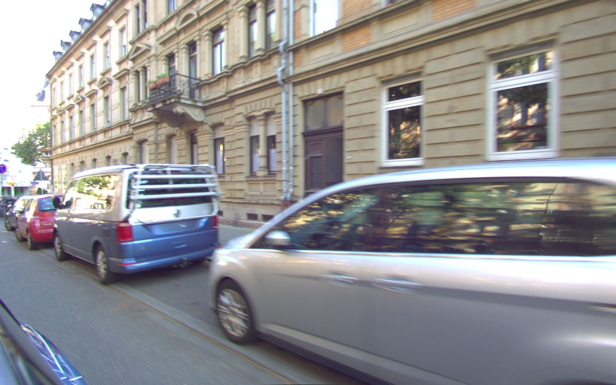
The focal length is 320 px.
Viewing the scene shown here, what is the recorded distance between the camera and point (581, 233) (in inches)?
58.2

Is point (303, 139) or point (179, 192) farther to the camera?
point (303, 139)

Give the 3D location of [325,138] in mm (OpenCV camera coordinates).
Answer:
(656, -1490, 9242)

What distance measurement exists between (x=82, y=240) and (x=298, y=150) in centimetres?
589

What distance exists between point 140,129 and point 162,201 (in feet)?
45.3

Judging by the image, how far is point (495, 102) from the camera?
655 centimetres

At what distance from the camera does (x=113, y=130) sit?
66.3 feet

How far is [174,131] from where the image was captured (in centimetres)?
1480

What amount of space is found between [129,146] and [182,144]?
6.10 meters

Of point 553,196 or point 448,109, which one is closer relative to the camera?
point 553,196

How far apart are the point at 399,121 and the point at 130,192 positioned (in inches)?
248

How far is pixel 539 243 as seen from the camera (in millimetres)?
2767

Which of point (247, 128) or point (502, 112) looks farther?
point (247, 128)

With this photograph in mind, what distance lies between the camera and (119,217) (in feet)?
15.8

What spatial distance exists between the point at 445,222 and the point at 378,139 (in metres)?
5.19

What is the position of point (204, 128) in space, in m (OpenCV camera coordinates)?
(-4.05, -2.52, 13.07)

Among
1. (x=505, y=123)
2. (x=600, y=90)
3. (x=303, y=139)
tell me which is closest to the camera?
(x=600, y=90)

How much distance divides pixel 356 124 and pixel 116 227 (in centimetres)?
593

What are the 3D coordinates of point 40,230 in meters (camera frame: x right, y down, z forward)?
(-7.10, 1.03, 8.66)

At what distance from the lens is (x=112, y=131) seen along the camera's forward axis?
66.3 feet

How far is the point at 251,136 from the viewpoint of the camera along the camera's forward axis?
11346 mm

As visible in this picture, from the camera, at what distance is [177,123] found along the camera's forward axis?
46.8ft

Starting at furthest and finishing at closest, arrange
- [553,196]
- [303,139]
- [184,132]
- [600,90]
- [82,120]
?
[82,120]
[184,132]
[303,139]
[600,90]
[553,196]
